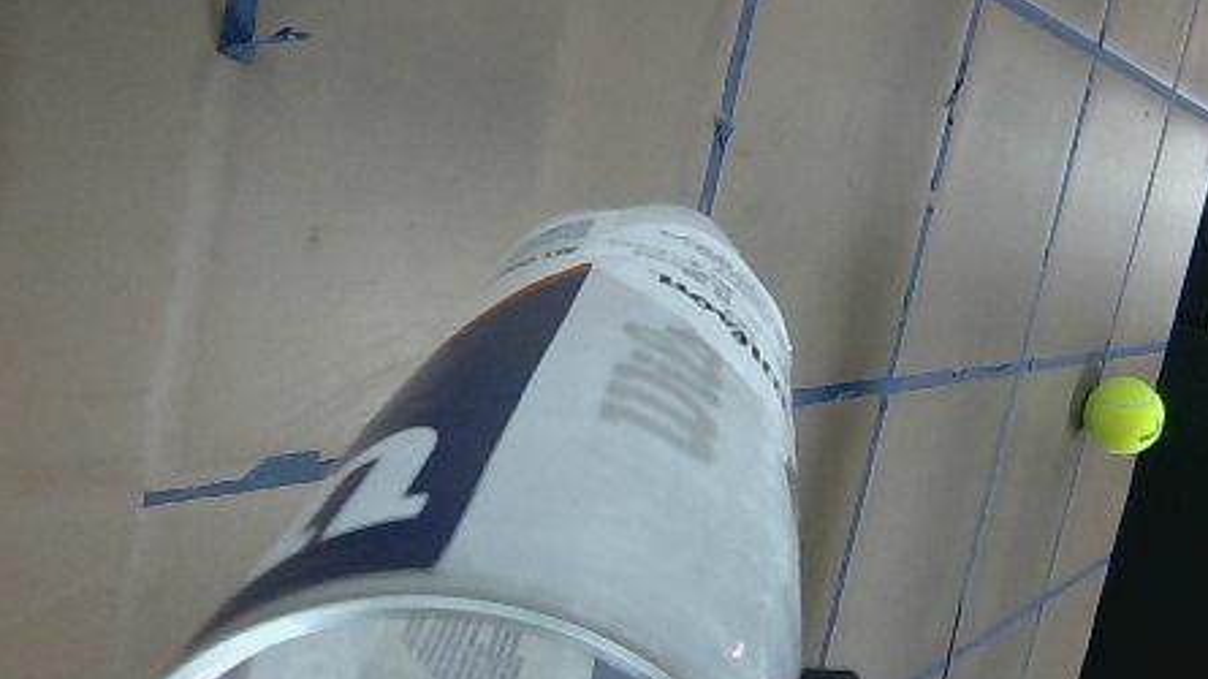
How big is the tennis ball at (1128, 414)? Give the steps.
Real size ~ 6.5 cm
Edge pixels: (1084, 414), (1163, 414)
Apparent size = 1163 - 1084 = 79 px
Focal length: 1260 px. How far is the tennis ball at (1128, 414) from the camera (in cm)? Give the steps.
Distance = focal length * real size / apparent size = 1260 * 6.5 / 79 = 103.7 cm
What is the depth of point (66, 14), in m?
0.29
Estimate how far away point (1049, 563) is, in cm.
116.4
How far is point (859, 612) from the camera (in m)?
0.80
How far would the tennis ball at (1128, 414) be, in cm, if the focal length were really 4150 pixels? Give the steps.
Distance = focal length * real size / apparent size = 4150 * 6.5 / 79 = 341.5 cm
